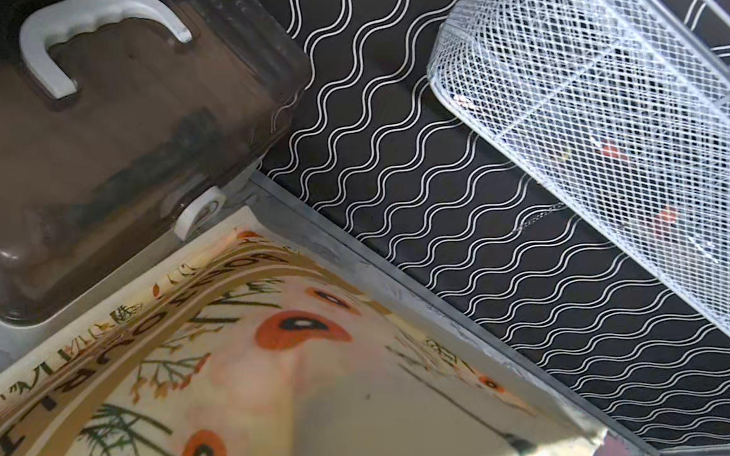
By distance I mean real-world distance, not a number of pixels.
The segment joining the point at (x=236, y=118) and the point at (x=71, y=16) has a length of 13.4 centimetres.
The segment joining the point at (x=100, y=24) and the point at (x=133, y=144) has a length of 10.3 centimetres.
The segment joining the point at (x=562, y=212) and the point at (x=188, y=163) has a length of 44.6 centimetres.
The z-distance from the camera to the point at (x=236, y=118) is 34.8 centimetres.
Relative to the camera, the point at (x=59, y=266) sits at a depth of 24.4 centimetres.
